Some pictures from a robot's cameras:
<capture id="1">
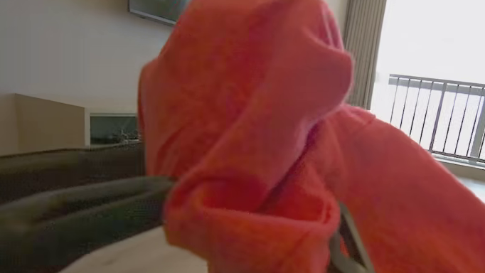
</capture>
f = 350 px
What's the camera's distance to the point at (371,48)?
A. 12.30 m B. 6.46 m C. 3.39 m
C
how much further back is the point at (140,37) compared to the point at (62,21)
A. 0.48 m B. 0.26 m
B
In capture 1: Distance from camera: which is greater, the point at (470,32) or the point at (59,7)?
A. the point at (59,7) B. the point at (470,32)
B
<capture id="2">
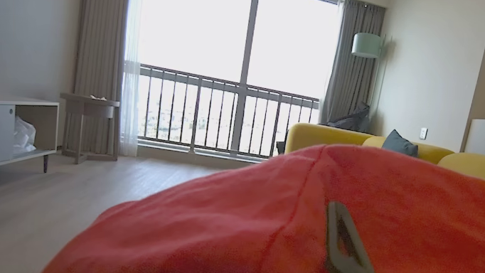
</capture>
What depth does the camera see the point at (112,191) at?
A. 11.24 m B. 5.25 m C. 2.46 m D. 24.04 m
C
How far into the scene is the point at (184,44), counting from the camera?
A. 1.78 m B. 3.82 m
B
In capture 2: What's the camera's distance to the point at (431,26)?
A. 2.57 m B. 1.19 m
A
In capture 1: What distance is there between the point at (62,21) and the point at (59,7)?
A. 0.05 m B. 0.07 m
A
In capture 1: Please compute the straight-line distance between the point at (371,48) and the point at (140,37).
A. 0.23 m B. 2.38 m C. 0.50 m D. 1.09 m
B
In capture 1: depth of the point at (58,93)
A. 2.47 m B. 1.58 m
B
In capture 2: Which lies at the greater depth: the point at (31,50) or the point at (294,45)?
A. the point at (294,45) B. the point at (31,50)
A
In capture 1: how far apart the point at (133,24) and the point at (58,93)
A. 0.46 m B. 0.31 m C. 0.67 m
A
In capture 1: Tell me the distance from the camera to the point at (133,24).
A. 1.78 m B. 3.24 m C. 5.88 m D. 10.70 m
A
